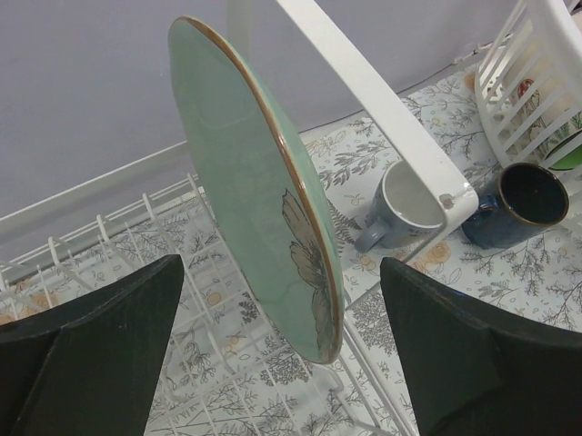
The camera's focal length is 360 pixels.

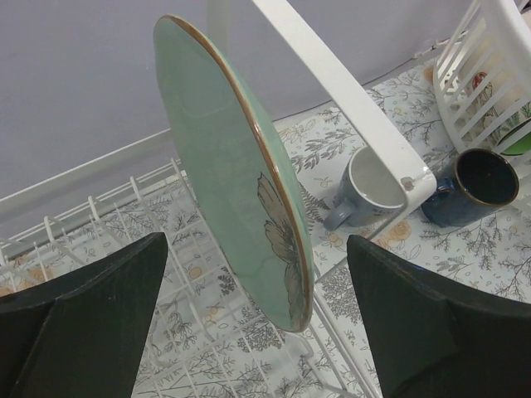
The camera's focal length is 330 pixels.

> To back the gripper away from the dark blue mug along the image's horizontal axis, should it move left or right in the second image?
left
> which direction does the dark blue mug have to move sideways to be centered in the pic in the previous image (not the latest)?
left
